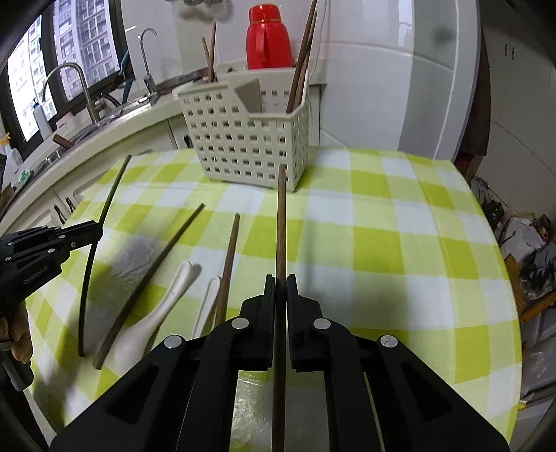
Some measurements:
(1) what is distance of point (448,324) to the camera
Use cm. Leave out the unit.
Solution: 14.3
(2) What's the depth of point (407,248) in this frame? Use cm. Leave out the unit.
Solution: 20.6
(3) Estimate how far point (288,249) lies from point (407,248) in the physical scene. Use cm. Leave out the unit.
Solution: 13.3
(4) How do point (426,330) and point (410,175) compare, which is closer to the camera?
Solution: point (426,330)
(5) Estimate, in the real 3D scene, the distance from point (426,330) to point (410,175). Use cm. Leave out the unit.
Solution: 24.3
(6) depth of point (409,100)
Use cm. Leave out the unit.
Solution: 30.7
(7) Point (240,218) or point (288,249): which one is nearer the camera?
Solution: point (288,249)
